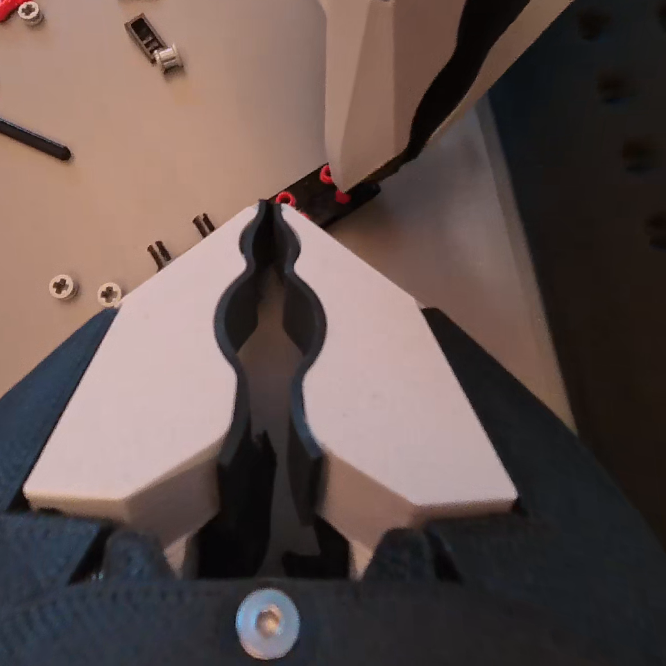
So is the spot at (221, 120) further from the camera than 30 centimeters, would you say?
Nope.
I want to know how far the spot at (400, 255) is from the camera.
16 centimeters.
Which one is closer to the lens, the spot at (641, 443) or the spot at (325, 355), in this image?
The spot at (325, 355).
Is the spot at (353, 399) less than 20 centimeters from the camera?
Yep.
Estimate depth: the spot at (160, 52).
16 centimeters.
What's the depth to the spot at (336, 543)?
15 centimeters.
